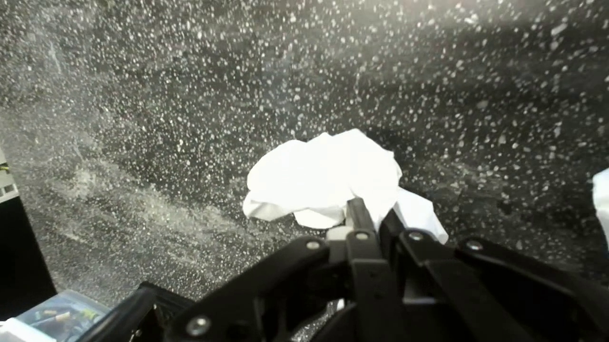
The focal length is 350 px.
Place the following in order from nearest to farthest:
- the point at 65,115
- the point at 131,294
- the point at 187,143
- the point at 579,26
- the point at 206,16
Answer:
the point at 579,26
the point at 206,16
the point at 187,143
the point at 65,115
the point at 131,294

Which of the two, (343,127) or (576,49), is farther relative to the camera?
(343,127)

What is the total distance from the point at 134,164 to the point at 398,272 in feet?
0.85

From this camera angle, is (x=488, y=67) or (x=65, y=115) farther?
(x=65, y=115)

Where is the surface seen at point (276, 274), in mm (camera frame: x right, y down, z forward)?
(-9, 30, 103)

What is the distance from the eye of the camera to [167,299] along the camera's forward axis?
1.138ft

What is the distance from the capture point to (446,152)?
18.1 cm

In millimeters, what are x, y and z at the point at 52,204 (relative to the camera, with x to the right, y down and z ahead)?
(-295, 36, 406)

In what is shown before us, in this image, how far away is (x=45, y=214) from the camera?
0.42 metres

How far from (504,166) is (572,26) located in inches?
2.55

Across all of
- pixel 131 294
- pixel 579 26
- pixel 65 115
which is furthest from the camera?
pixel 131 294

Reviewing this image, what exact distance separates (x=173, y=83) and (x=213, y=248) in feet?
0.46

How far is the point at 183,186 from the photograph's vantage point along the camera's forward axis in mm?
288

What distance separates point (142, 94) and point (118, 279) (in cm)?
24.1

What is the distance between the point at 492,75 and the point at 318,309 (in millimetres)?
128

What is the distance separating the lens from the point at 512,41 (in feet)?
0.49

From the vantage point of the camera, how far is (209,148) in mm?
258

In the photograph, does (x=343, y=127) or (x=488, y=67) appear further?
(x=343, y=127)

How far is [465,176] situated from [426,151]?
2.4 cm

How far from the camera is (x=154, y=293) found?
35.6cm

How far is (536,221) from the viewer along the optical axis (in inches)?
6.87

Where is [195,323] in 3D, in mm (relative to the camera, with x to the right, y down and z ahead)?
(-27, 36, 84)

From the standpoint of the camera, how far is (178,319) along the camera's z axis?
0.281 ft
